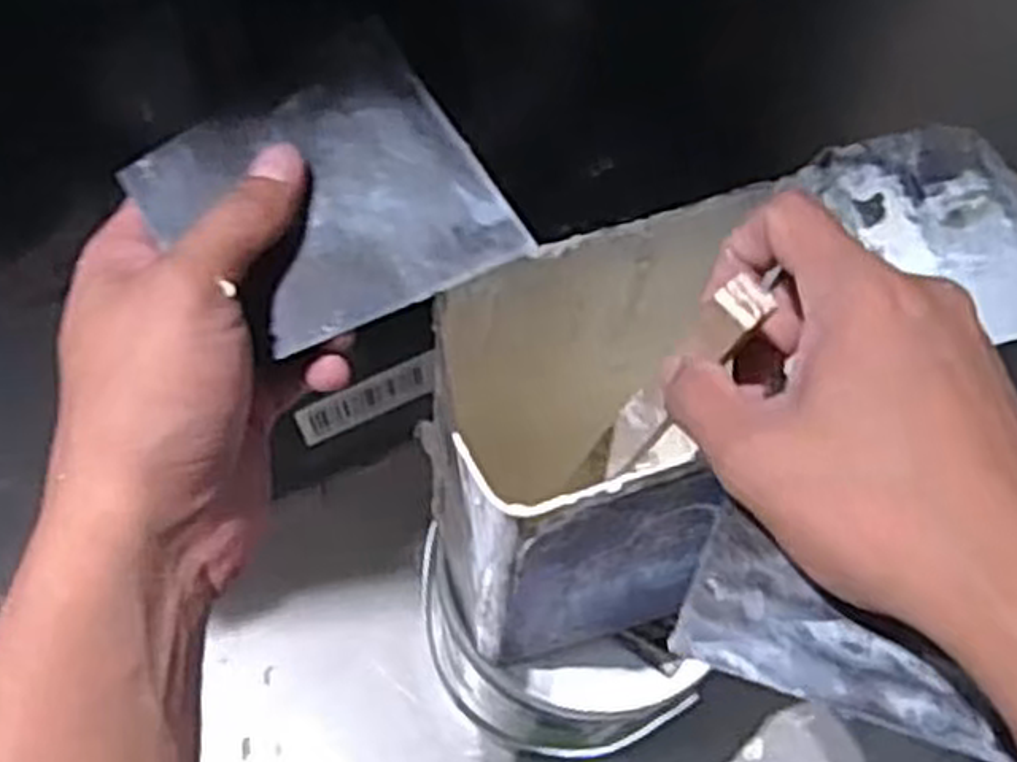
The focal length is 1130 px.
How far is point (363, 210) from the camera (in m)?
0.347
